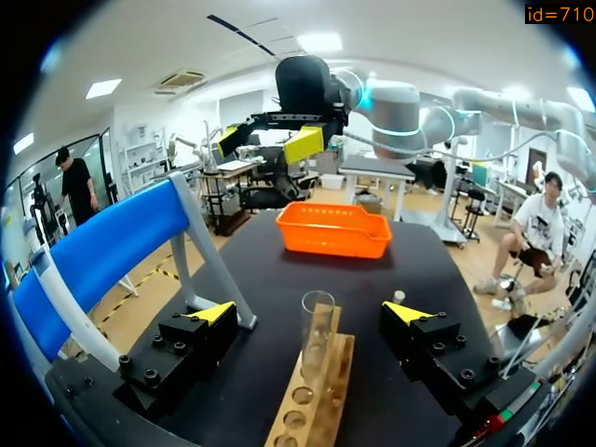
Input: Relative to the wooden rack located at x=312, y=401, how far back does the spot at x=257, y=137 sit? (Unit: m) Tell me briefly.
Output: Depth difference is 5.0m.
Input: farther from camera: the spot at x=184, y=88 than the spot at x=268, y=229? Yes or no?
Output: yes
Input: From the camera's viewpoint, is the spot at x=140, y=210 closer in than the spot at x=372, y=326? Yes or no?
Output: yes
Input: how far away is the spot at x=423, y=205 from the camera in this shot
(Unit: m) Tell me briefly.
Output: Estimated at 3.1m.
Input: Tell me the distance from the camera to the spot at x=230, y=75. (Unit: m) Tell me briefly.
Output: Depth: 2.9m.
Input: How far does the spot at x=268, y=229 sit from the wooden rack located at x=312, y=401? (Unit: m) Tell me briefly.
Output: I get 0.6m.
